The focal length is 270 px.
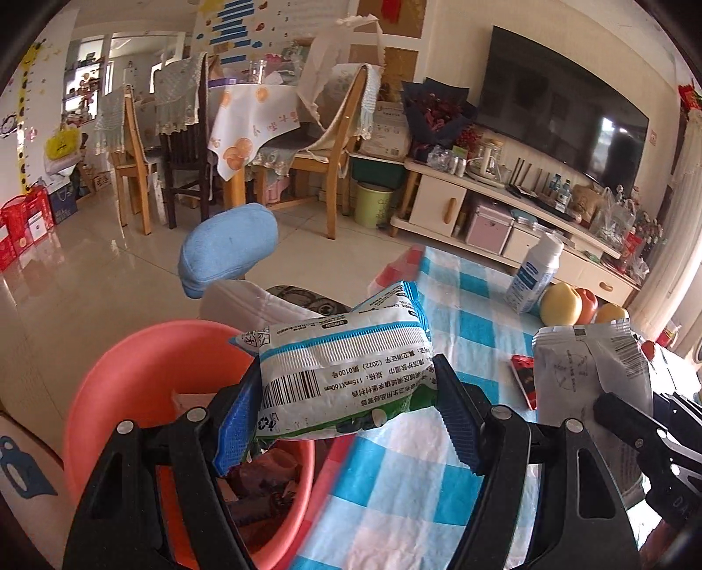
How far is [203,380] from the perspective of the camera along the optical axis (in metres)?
0.235

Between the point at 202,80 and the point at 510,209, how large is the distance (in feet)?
5.425

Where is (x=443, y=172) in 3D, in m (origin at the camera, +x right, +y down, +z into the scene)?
(0.452, -0.587, 1.201)

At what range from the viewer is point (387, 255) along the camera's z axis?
136.5cm

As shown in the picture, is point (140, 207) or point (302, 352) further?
point (140, 207)

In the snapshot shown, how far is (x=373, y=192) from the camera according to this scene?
142.2 cm

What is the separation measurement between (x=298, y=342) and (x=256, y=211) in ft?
1.602

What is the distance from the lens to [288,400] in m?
0.090

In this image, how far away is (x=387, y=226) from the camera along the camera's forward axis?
61.85 inches

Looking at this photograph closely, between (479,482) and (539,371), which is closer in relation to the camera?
(539,371)

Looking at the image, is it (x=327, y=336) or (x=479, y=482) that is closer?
(x=327, y=336)

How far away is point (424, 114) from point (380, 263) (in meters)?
0.804

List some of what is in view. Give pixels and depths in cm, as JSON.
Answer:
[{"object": "pink basin", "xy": [132, 378], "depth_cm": 18.0}, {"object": "green bin", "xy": [373, 204], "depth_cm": 146.7}, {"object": "blue-cushioned stool", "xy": [228, 250], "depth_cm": 45.6}]

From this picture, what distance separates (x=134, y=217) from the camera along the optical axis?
1.371 meters

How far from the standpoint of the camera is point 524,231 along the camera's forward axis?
1.203m

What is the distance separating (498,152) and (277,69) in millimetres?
1239

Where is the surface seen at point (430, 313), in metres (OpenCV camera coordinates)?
(0.103, 0.031, 0.350)

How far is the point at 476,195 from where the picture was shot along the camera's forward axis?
1.273m
